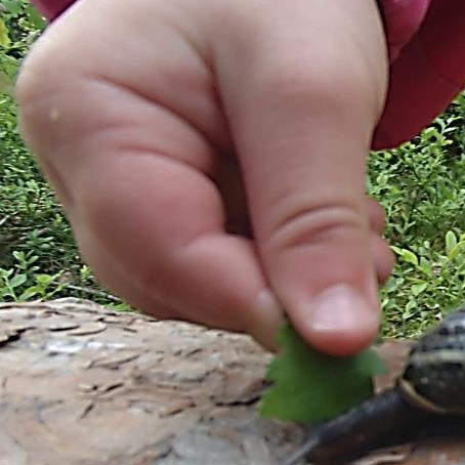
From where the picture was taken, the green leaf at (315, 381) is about 223 mm away.
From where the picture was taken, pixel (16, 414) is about 251 mm away.
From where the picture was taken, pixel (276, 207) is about 212 mm away.
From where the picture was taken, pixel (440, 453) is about 224 mm away.
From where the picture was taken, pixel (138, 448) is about 232 mm away.
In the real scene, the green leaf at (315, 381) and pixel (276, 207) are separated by 27 mm, point to point.
